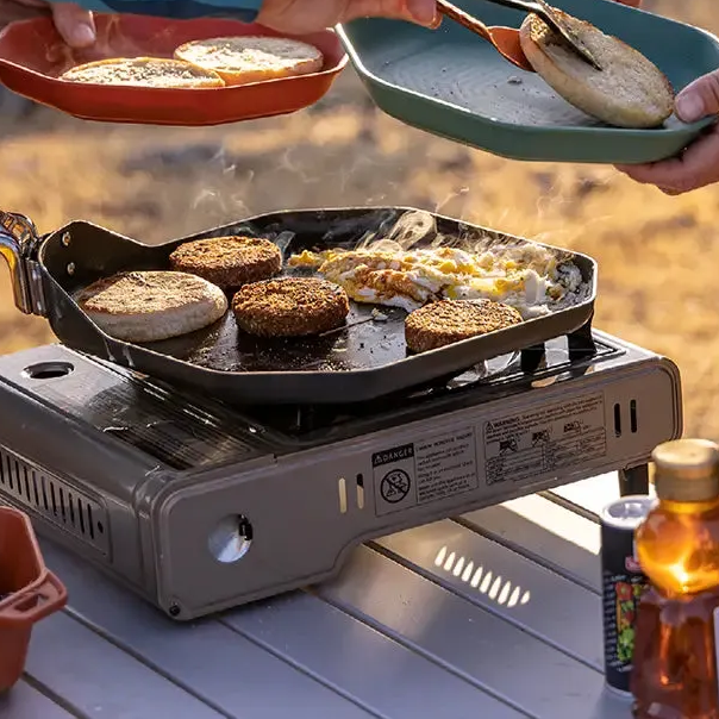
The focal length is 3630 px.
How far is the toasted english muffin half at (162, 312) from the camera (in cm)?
203.0
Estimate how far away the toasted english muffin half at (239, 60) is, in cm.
216.7
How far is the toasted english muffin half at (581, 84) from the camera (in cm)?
203.5
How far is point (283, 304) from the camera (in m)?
2.027
